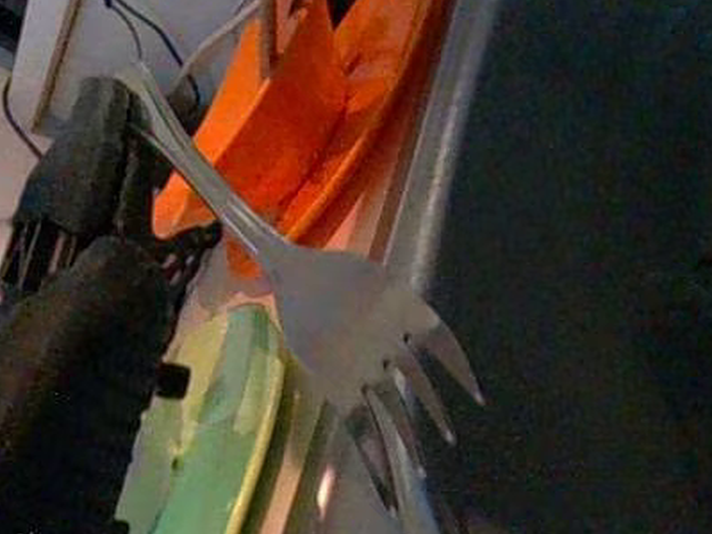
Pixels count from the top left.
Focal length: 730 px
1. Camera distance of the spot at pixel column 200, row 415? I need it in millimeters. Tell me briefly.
The range from the camera to the spot at pixel column 200, row 415 is 366mm.
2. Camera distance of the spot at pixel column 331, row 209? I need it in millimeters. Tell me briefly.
The range from the camera to the spot at pixel column 331, row 209 is 346mm.
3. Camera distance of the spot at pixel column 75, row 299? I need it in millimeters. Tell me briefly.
The range from the camera to the spot at pixel column 75, row 299 is 81mm.
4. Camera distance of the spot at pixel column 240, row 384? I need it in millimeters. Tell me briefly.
The range from the camera to the spot at pixel column 240, row 384 is 321mm.
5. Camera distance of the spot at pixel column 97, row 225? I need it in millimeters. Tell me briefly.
The range from the camera to the spot at pixel column 97, row 225 is 206mm.
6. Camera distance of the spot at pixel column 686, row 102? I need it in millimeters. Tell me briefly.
The range from the camera to the spot at pixel column 686, row 102 is 329mm.
